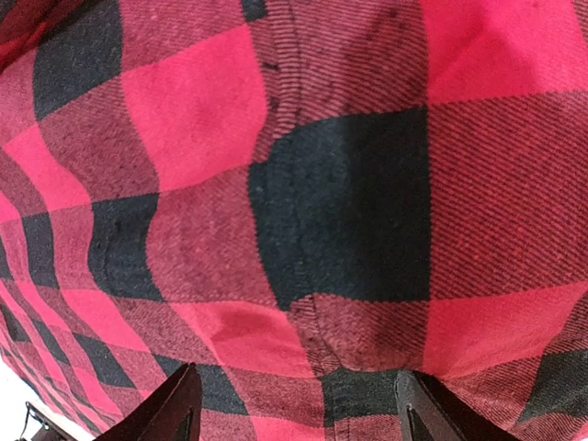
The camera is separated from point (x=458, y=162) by 6.1 centimetres.
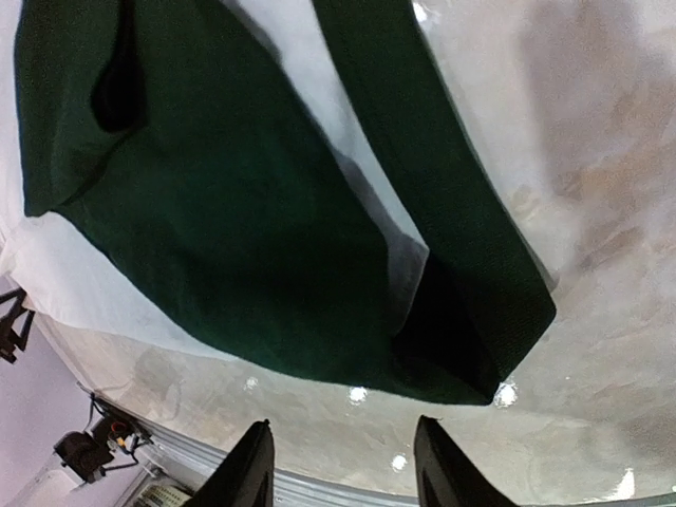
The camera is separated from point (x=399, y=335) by 11.8 centimetres.
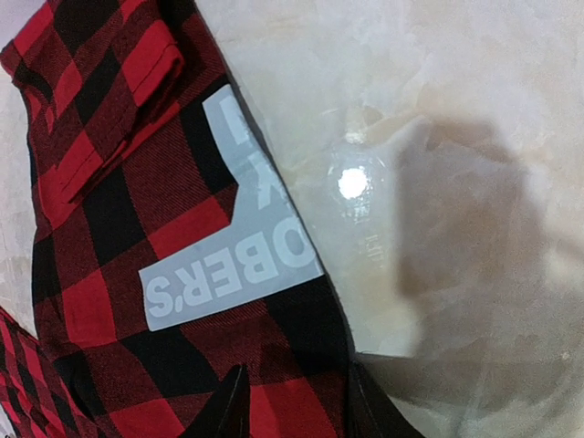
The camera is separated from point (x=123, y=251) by 12.2 centimetres.
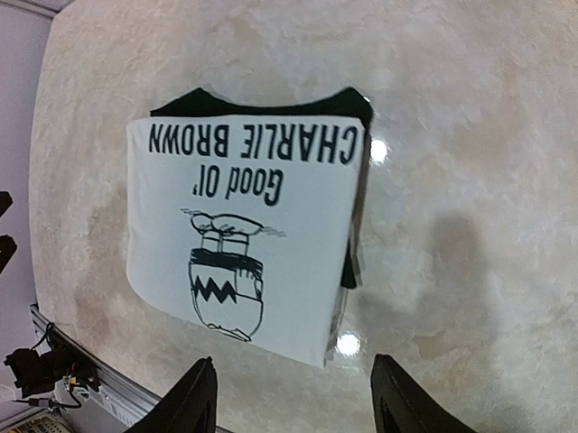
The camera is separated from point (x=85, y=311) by 43.7 centimetres.
